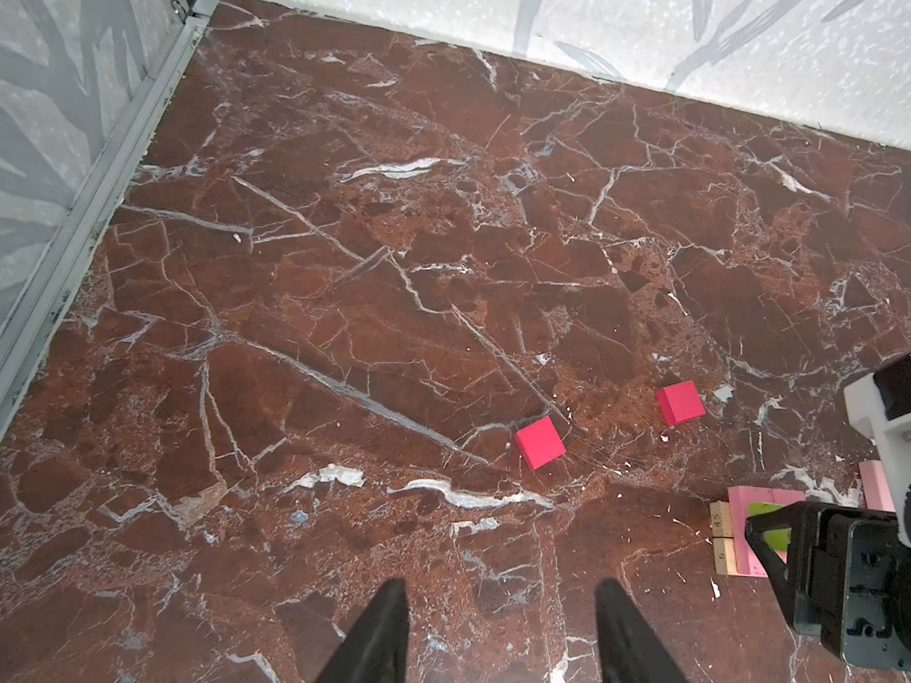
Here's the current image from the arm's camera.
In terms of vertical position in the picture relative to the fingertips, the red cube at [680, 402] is further up.
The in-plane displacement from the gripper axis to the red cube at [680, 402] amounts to 15.3 centimeters to the right and 9.7 centimeters down.
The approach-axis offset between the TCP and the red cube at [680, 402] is 24.6 centimeters.
